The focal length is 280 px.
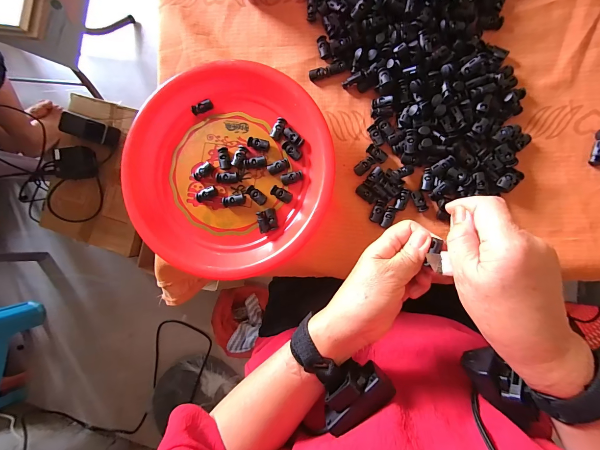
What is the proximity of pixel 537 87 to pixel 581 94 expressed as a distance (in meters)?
0.047

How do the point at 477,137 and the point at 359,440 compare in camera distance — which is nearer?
the point at 359,440

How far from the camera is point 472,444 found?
0.758 ft

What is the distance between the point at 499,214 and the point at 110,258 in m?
1.171

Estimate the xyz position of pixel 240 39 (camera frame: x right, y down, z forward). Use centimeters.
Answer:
(-8.1, -25.1, 38.4)

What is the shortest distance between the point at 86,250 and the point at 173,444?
99.1 centimetres

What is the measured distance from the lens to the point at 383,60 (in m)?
0.335

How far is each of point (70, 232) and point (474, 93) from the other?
0.941m

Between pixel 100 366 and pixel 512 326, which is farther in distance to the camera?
pixel 100 366

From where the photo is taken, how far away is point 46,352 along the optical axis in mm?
969

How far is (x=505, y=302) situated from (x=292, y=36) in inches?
15.15

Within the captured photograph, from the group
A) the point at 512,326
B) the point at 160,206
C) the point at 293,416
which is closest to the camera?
the point at 512,326

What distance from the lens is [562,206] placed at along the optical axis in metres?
0.328

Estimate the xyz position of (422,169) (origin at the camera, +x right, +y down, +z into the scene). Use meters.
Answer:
(0.150, -0.068, 0.347)

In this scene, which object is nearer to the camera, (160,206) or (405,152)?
(405,152)

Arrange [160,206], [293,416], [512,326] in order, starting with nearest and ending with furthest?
1. [512,326]
2. [293,416]
3. [160,206]

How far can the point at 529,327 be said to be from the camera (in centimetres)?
20.6

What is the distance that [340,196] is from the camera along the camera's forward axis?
14.06 inches

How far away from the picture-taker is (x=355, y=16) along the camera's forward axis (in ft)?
1.106

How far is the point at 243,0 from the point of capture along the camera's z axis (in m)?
0.386

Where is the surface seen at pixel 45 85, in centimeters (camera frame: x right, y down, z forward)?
(-91.6, -50.1, 101.8)

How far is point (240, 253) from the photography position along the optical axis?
0.349m

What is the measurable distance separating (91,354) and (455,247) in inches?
48.14
